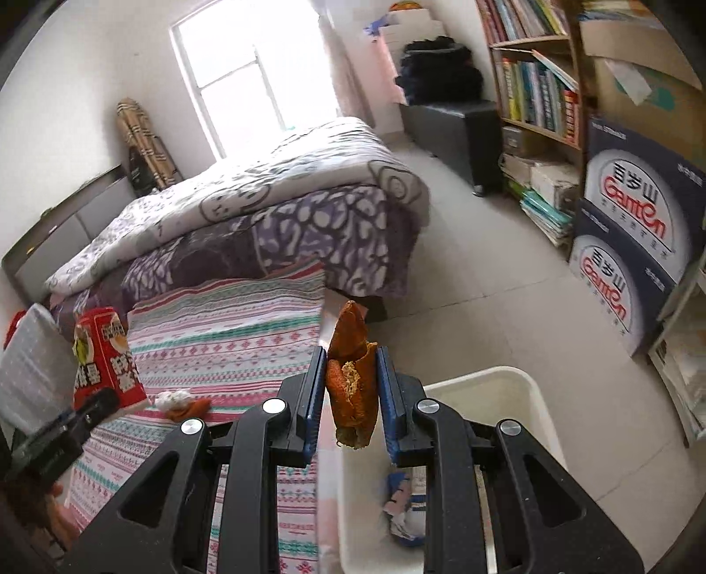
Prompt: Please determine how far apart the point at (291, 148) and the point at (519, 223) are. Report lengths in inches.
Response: 35.8 in

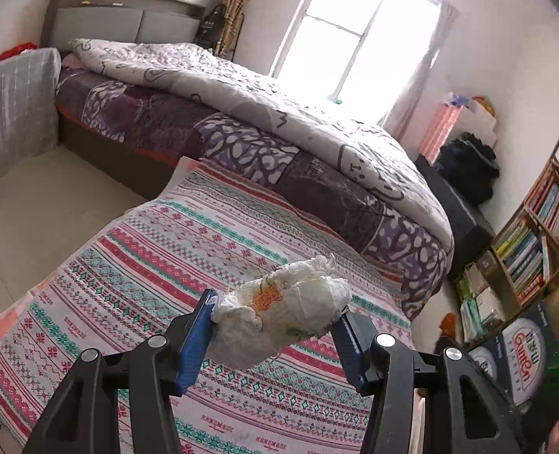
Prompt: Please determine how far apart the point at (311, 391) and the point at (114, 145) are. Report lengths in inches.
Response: 35.2 in

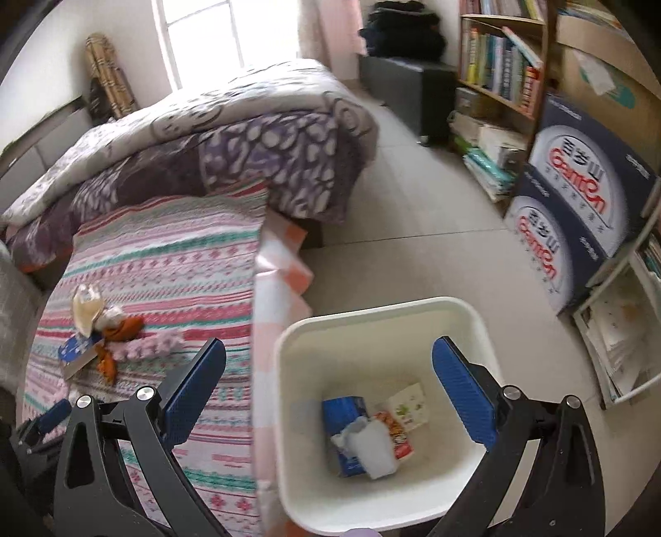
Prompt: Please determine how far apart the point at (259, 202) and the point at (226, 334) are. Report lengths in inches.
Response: 10.5 in

